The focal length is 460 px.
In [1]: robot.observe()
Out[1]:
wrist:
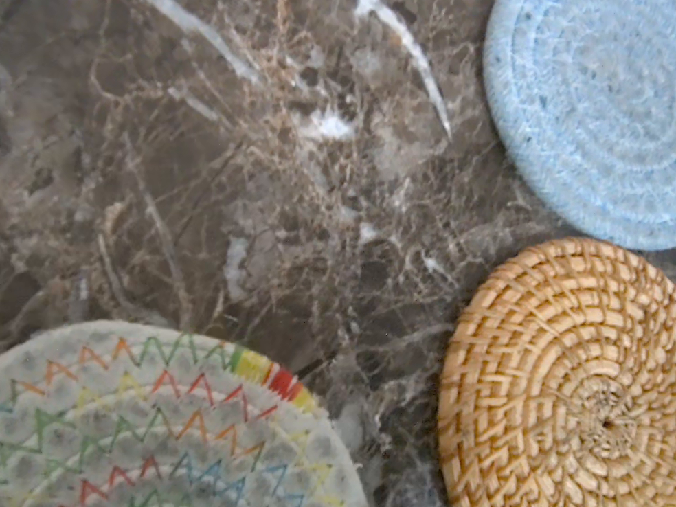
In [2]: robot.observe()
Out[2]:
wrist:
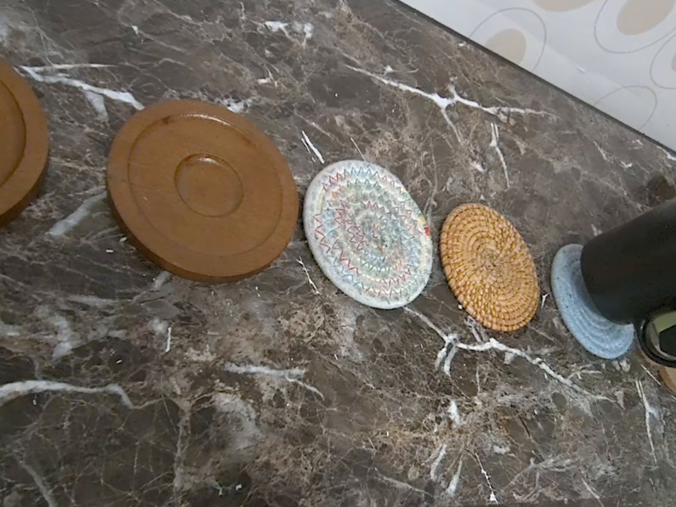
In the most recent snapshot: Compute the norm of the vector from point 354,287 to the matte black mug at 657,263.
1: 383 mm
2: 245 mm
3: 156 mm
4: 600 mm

2

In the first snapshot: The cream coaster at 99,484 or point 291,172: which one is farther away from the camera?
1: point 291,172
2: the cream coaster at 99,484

1

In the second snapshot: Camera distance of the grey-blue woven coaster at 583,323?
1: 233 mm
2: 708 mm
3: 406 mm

3

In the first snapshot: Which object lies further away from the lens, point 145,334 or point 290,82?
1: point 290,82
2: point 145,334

1

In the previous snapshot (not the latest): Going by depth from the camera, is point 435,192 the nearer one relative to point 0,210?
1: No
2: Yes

1

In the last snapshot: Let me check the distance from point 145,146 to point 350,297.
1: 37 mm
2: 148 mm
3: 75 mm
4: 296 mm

2

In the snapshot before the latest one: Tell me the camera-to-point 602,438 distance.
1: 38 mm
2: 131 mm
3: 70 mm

2

